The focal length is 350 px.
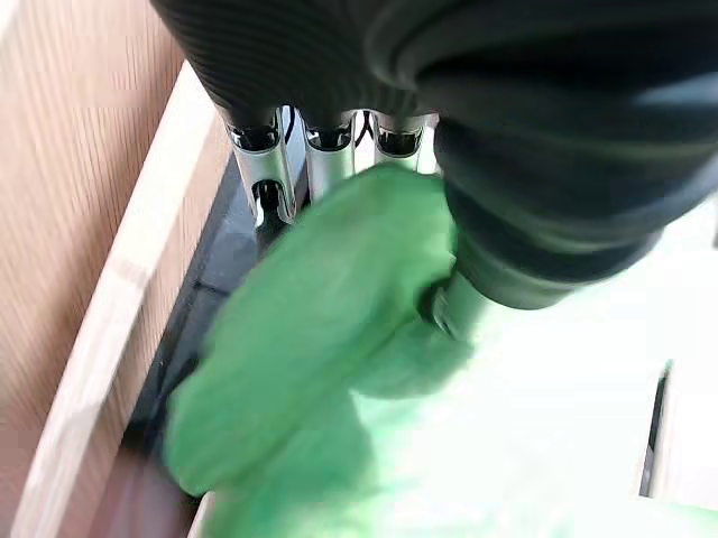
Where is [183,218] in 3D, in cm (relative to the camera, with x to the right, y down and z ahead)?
(-7.5, -3.0, 14.5)

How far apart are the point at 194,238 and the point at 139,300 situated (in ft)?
0.108

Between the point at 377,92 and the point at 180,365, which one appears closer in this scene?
the point at 377,92

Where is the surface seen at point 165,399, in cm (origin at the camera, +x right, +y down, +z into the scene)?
(-8.7, 4.7, 15.3)

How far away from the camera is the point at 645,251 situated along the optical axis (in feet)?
0.215

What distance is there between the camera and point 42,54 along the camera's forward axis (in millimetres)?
98

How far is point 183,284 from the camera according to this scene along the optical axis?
0.502ft

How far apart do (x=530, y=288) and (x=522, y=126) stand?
41mm

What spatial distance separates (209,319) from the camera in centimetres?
15.7

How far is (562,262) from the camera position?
0.228ft

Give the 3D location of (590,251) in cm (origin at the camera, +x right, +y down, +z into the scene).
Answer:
(4.1, -0.7, 6.5)

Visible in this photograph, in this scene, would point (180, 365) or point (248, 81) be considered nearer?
point (248, 81)

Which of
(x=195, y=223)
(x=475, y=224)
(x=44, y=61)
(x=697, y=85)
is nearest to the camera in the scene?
(x=697, y=85)

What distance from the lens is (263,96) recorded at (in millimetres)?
84

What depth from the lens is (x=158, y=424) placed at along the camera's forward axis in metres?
0.153

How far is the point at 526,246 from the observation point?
0.228 feet

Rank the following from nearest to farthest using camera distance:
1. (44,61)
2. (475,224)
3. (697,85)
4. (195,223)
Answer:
1. (697,85)
2. (475,224)
3. (44,61)
4. (195,223)

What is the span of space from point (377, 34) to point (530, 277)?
0.182 ft

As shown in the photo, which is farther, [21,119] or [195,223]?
[195,223]

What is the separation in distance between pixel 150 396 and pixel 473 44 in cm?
16.9

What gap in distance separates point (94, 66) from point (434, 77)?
0.118 metres

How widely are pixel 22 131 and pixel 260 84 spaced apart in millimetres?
79

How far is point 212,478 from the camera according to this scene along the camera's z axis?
112mm
